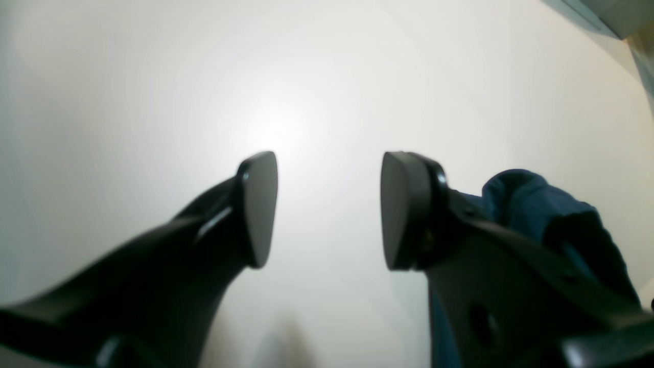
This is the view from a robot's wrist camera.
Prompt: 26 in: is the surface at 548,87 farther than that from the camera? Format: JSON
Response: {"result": false}

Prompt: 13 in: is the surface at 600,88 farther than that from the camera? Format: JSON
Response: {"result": true}

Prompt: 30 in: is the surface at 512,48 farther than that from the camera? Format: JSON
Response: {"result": false}

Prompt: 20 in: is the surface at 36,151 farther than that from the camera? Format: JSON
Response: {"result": false}

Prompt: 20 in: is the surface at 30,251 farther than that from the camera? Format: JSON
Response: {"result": false}

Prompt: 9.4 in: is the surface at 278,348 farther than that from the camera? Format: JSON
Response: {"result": false}

